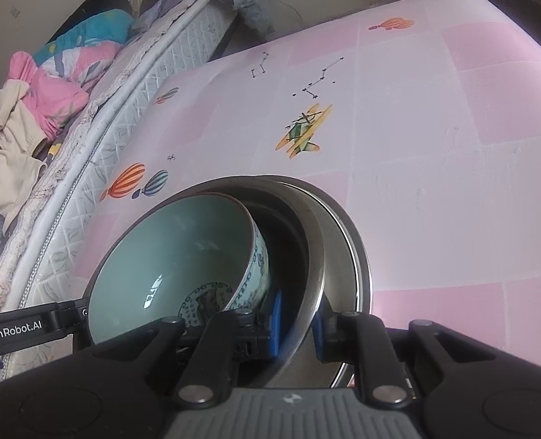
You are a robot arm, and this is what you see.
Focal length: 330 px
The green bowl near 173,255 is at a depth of 7.6 inches.
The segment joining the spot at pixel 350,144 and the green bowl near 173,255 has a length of 6.4 inches.
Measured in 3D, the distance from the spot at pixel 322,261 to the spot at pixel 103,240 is 13.4 inches.
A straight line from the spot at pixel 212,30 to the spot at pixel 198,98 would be 39.3 inches long.
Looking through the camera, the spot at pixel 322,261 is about 5.2 inches away.
